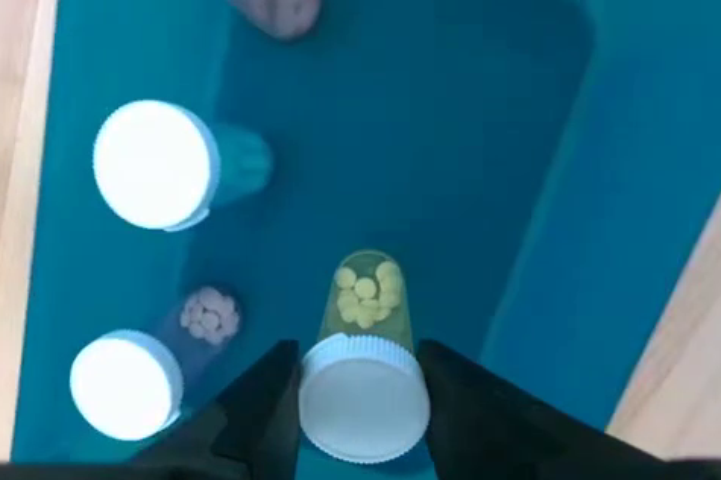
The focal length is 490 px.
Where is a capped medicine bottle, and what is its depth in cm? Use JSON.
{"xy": [362, 372], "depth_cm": 9.3}
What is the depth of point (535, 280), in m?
0.155
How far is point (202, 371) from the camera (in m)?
0.173
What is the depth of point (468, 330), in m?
0.162
